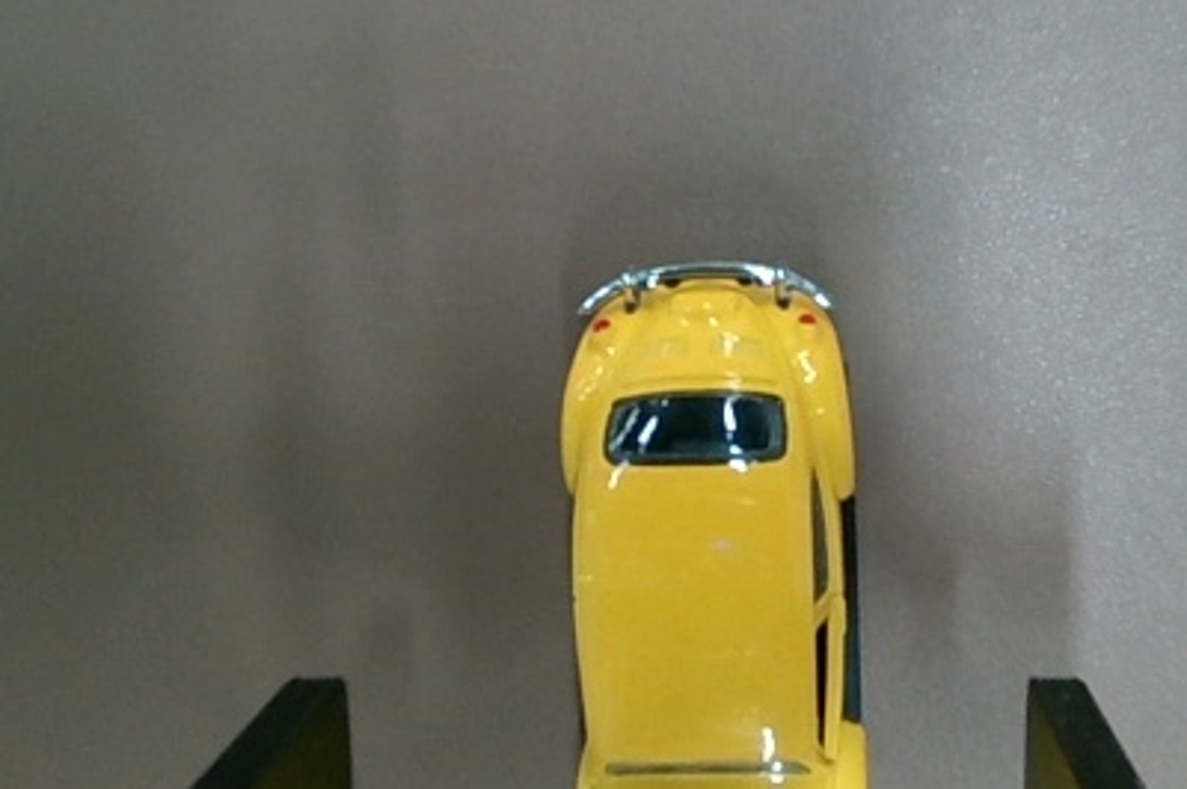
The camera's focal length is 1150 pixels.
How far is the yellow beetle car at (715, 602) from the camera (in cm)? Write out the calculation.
Actual span ~ 4.3 cm
Edges: (576, 607), (854, 598)
Span in the image = sqrt((854 - 576)**2 + (607 - 598)**2) = 278 px
Distance = focal length * actual span / span in the image = 1150 * 4.3 / 278 = 17.8 cm
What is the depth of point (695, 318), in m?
0.178
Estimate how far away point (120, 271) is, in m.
0.200
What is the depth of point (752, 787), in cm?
17.0
